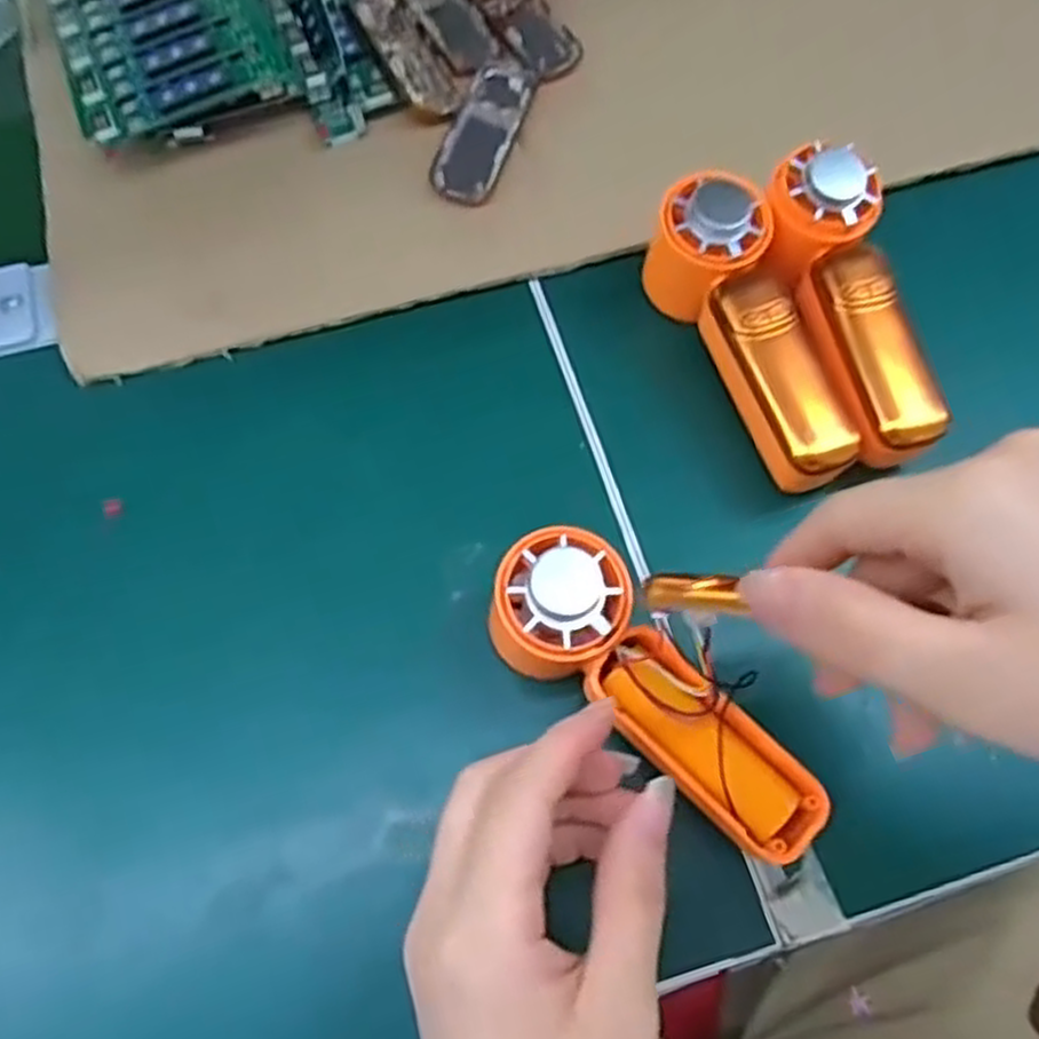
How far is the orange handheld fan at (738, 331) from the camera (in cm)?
34.3
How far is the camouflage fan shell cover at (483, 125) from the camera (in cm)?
39.7
